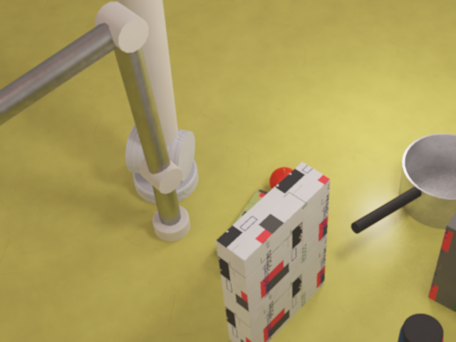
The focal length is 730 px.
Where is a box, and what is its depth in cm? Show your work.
Pixel: (275, 256)
Edge pixels: (225, 309), (328, 200)
Span in the image = √((328 - 225)² + (309 - 200)²) = 150 px
Actual span ≈ 24.6 cm
Depth = focal length × actual span / span in the image = 730 × 24.6 / 150 = 119.7 cm
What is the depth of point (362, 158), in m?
1.554
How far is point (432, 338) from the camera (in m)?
1.122
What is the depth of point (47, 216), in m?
1.507
